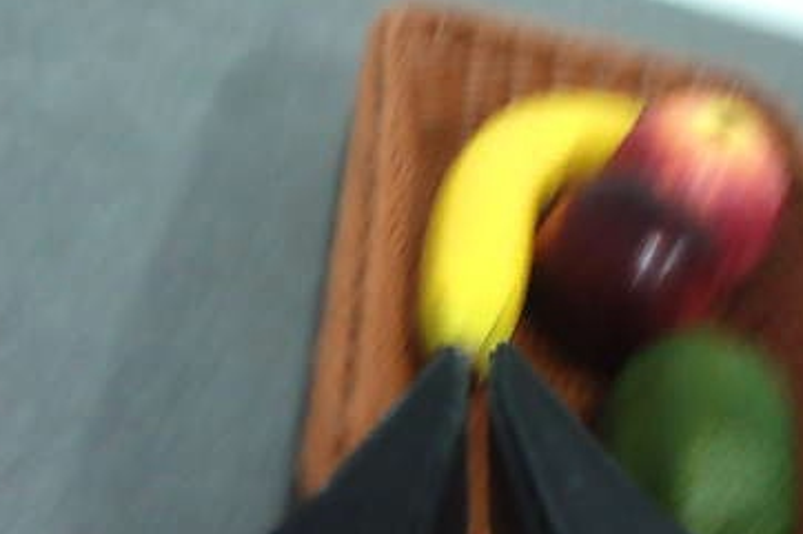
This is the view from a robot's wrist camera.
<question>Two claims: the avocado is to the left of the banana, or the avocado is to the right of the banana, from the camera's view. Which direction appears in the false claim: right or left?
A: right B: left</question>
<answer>B: left</answer>
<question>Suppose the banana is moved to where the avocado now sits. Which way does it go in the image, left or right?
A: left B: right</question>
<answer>B: right</answer>
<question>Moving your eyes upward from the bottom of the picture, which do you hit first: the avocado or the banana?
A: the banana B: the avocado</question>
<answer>B: the avocado</answer>
